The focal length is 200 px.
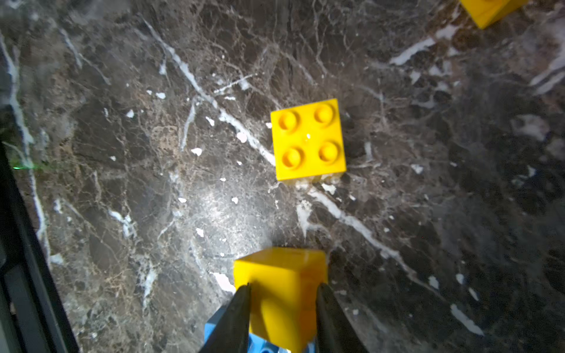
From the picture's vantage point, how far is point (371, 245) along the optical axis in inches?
4.65

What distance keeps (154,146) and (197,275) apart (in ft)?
0.316

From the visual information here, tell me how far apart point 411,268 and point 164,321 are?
16.7cm

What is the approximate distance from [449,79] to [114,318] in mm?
275

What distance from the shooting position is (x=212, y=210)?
14.0 centimetres

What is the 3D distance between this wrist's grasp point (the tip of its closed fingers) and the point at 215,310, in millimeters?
67

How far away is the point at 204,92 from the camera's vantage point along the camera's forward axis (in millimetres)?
148

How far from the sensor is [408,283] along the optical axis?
0.370ft

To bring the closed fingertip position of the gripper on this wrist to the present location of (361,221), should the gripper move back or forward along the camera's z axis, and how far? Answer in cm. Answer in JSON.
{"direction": "forward", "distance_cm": 2.5}

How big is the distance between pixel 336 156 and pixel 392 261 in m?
0.074

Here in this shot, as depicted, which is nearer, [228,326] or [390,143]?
[228,326]

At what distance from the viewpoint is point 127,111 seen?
16.2 centimetres

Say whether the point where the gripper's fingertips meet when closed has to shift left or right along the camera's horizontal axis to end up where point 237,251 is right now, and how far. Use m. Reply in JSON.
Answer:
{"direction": "left", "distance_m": 0.030}

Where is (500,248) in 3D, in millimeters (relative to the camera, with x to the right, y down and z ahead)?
(118, 33, 105)

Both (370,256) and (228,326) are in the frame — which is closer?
(228,326)

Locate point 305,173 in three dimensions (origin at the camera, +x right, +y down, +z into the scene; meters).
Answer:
(0.012, -0.003, 0.091)

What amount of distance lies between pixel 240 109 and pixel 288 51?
0.162 feet

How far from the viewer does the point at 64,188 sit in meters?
0.170

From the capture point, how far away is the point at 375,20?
12.6cm

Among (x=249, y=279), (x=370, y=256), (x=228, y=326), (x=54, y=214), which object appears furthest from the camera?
(x=54, y=214)

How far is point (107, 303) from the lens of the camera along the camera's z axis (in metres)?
0.153

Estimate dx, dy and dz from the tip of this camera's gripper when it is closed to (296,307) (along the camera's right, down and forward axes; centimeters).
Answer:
(0.6, -0.3, -1.6)

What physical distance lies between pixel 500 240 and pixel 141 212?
22.9cm

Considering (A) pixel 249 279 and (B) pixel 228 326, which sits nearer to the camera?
(B) pixel 228 326

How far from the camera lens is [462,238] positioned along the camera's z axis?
0.109 meters

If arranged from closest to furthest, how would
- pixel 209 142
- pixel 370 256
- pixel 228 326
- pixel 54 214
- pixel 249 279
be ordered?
pixel 228 326 < pixel 249 279 < pixel 370 256 < pixel 209 142 < pixel 54 214

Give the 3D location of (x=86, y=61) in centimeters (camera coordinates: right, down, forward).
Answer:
(-17.1, -9.9, 17.5)
